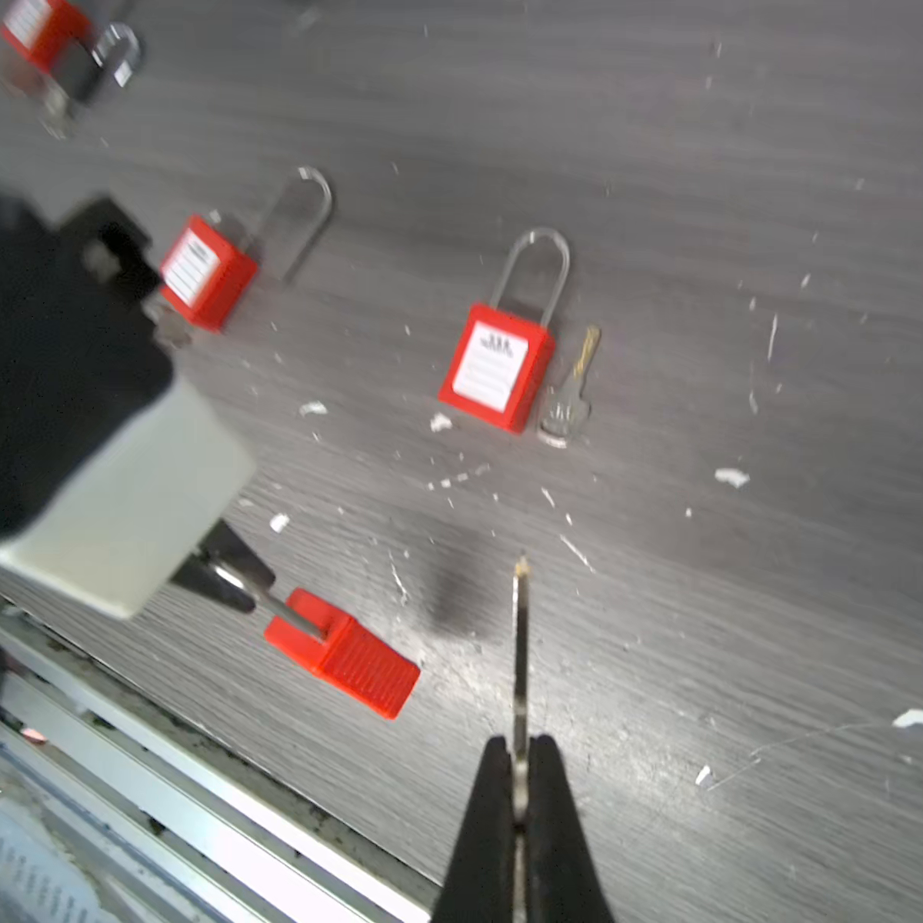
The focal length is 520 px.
- If a torch held at the camera lights two identical objects, which ends up lit more weakly, the white label at column 493, row 360 or the red padlock at column 37, row 43?
- The red padlock
- For the white label at column 493, row 360 to have a larger x coordinate than the red padlock at column 37, row 43, which way must the x-axis increase across the image: right or left?
- Right
- Tap the white label at column 493, row 360 on its side farthest from the red padlock at column 37, row 43. Does it scoot right or left as the camera sees it?
- Left
- If a second camera were placed far out along the first camera's view direction, facing back at it, which object would it see as closer, the red padlock at column 37, row 43 or the white label at column 493, row 360?
- The red padlock
